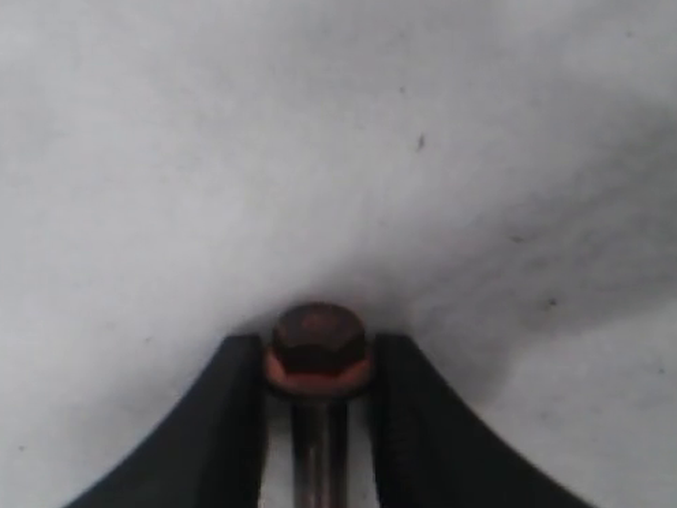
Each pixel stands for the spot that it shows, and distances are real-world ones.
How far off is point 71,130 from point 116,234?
0.020m

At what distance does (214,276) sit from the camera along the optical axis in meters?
0.122

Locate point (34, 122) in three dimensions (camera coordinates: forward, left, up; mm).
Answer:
(113, 52, 23)

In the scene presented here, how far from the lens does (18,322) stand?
12.5 centimetres

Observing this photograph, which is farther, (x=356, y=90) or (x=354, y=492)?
(x=354, y=492)

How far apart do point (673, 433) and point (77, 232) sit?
0.376 ft

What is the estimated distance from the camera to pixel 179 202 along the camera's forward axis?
117 millimetres

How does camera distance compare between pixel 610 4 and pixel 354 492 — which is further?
pixel 354 492

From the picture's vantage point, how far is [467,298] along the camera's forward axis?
0.123 metres

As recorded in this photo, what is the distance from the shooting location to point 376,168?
0.115 metres

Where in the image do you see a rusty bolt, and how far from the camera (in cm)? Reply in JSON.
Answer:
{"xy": [318, 348], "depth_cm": 10.9}

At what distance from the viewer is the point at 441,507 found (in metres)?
0.071

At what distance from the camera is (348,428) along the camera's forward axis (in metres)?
0.125

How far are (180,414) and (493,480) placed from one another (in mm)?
40

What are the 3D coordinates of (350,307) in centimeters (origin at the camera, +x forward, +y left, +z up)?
(12.3, -0.2, -1.0)

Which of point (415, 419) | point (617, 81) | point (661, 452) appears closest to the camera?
point (415, 419)

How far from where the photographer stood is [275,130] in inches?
4.45
